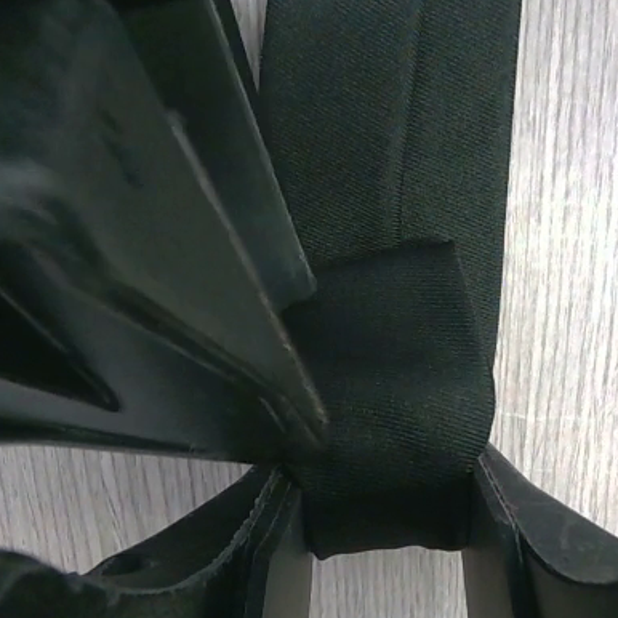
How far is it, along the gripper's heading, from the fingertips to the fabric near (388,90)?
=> 46 mm
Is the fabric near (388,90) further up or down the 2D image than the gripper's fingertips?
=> up
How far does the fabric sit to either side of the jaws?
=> right 1 mm
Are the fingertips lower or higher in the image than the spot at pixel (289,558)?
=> higher
